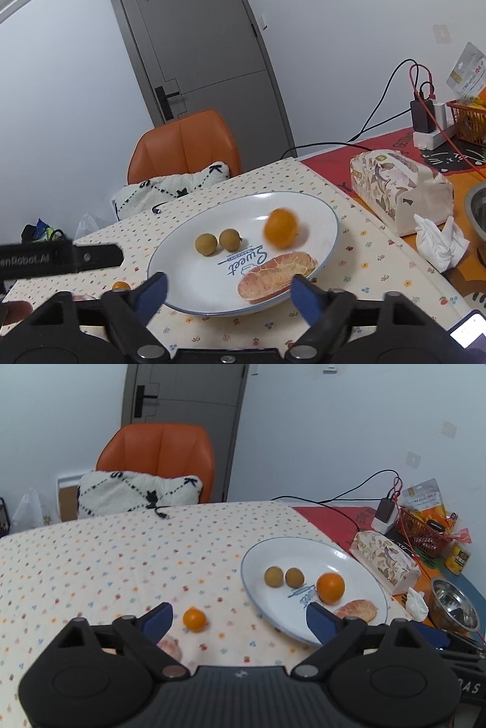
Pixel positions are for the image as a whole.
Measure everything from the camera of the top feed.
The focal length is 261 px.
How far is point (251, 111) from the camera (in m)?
1.708
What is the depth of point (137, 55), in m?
1.421
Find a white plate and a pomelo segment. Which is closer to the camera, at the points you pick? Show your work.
White plate: pixel (186, 298), depth ≈ 25.4 cm
Pomelo segment: pixel (276, 275), depth ≈ 21.7 cm
Comparison: 21.7 < 25.4
Closer to the camera: pomelo segment
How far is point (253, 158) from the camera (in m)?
1.837
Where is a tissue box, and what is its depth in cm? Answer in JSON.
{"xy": [398, 191], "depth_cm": 21.9}
